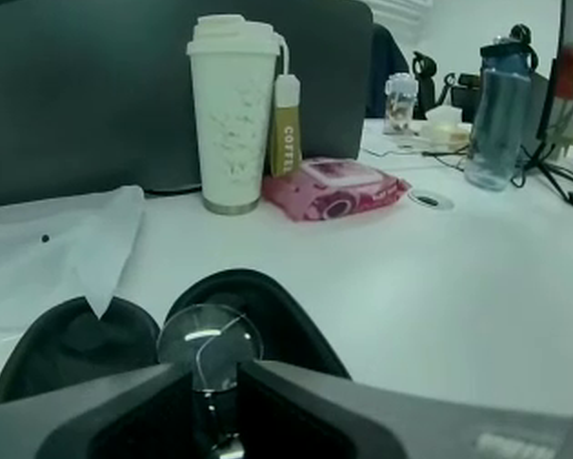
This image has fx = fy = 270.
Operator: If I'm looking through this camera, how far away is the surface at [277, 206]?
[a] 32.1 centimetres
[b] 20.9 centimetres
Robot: [a] 32.1 centimetres
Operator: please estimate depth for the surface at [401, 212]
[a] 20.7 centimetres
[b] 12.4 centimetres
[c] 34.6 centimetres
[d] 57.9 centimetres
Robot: [c] 34.6 centimetres
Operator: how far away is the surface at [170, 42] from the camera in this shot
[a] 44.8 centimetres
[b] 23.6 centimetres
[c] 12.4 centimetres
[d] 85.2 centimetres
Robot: [b] 23.6 centimetres
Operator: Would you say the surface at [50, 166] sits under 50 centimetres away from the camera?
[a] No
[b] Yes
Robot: [b] Yes
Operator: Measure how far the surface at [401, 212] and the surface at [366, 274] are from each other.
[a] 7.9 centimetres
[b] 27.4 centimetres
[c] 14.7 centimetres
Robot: [c] 14.7 centimetres
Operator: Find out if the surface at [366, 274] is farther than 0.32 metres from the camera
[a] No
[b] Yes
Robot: [a] No
